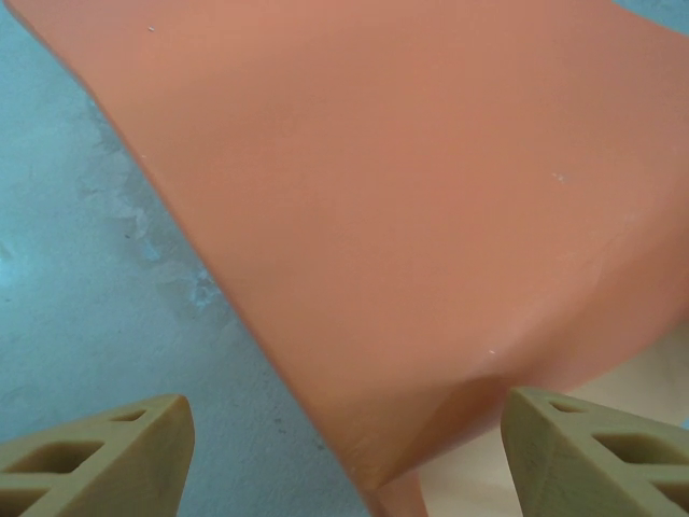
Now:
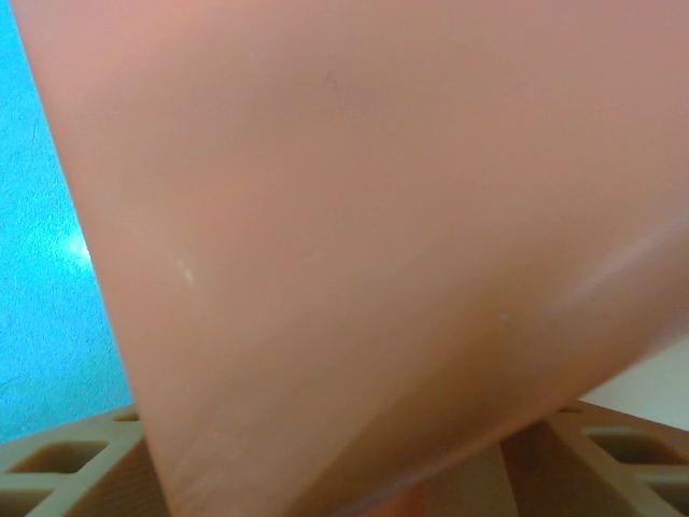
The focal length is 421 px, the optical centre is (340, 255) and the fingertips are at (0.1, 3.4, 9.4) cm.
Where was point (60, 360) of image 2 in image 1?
[66, 369]
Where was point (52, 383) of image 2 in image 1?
[60, 389]
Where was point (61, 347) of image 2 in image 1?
[66, 358]
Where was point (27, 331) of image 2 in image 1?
[33, 345]
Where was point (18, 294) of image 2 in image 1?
[23, 314]
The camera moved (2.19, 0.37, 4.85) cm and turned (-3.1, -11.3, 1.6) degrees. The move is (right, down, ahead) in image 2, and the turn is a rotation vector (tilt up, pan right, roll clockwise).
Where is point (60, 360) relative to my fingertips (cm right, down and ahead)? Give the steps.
Match in image 1: (66, 369)
Lens distortion: small
Corrected for the turn = (66, 369) rotated by (3.1, 11.3, -1.6) degrees = (177, 341)
Shift in x = 177 - 60 = 117 px
Pixels from centre = 177 - 340 = -163 px
Depth = (focal length × move right - pixels from centre × move ahead) / shift = (421 × 2.19 - (-163) × 4.85) / 117 = (921.99 - (-790.55)) / 117 = 1712.54 / 117 = 14.6 cm
Right of the camera = (x - centre x) × depth / focal length = (60 - 340) × 14.6 / 421 = -9.7 cm
Down from the camera = (y - centre y) × depth / focal length = (360 - 255) × 14.6 / 421 = 3.6 cm
From the fingertips = (right, down, depth) - fingertips = (-9.7, 3.6, 14.6) - (0.1, 3.4, 9.4) = (-9.8, 0.2, 5.2) cm
Between the fingers? no
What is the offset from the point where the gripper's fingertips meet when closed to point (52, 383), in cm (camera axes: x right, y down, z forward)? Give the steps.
Match in image 1: (60, 389)
Lens distortion: small
Corrected for the turn = (60, 389) rotated by (3.1, 11.3, -1.6) degrees = (173, 358)
Shift in x = 173 - 52 = 121 px
Pixels from centre = 173 - 340 = -167 px
Depth = (focal length × move right - pixels from centre × move ahead) / shift = (421 × 2.19 - (-167) × 4.85) / 121 = (921.99 - (-809.95)) / 121 = 1731.94 / 121 = 14.3 cm
Right of the camera = (x - centre x) × depth / focal length = (52 - 340) × 14.3 / 421 = -9.8 cm
Down from the camera = (y - centre y) × depth / focal length = (383 - 255) × 14.3 / 421 = 4.3 cm
From the fingertips = (right, down, depth) - fingertips = (-9.8, 4.3, 14.3) - (0.1, 3.4, 9.4) = (-9.9, 0.9, 4.9) cm
Between the fingers? no
